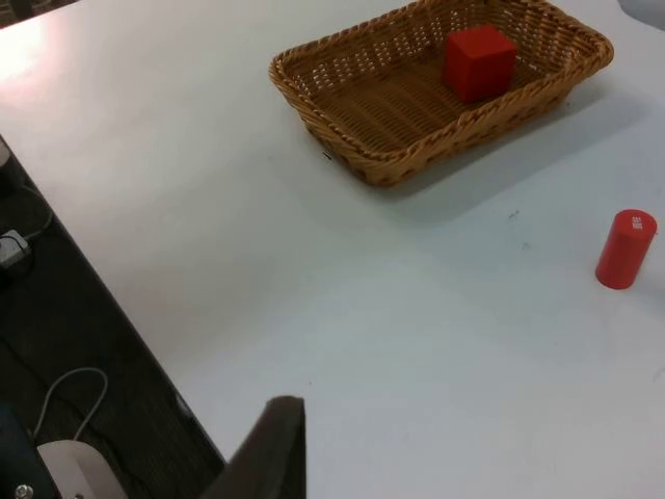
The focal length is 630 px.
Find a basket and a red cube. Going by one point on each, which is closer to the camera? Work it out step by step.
Basket: at (366, 88), depth ~ 66.4 cm
Red cube: at (479, 67), depth ~ 60.2 cm
Compare the depths: 60.2 < 66.4
Answer: red cube
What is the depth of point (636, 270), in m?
0.473
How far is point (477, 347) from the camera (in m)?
0.458
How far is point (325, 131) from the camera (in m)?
0.545
